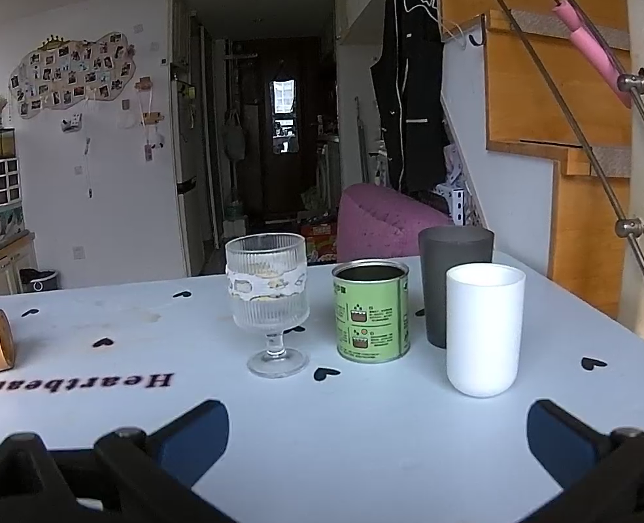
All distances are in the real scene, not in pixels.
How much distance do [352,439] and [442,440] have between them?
6.4cm

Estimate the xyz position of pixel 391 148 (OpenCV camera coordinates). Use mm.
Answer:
(188, -314, 1307)

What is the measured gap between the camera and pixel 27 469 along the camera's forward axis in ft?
0.234

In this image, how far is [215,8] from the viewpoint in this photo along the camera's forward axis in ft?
10.406

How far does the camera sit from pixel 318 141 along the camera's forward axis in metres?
4.446

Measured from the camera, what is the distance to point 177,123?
2805mm

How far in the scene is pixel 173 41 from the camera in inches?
105.97

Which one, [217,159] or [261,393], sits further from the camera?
[217,159]

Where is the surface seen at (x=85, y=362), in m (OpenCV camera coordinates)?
(-0.258, 0.105, 0.474)

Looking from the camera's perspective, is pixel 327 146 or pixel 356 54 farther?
pixel 327 146

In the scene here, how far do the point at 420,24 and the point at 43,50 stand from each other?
2.651m

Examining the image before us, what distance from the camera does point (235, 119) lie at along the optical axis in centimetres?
446.6

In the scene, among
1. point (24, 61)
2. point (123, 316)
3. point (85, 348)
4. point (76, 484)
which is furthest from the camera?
point (24, 61)

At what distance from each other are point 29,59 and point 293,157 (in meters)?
2.644

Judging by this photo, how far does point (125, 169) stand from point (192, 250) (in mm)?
701

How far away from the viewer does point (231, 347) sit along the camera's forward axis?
498 millimetres

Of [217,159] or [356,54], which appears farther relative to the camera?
[217,159]

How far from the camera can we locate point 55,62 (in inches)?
100.57

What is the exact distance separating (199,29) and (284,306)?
12.158 feet

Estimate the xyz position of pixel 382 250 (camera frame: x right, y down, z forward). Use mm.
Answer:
(130, -25, 1048)

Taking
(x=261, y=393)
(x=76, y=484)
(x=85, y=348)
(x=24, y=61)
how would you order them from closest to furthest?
(x=76, y=484) < (x=261, y=393) < (x=85, y=348) < (x=24, y=61)

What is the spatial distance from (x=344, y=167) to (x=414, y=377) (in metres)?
2.652

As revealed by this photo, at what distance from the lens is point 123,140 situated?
2.729 meters
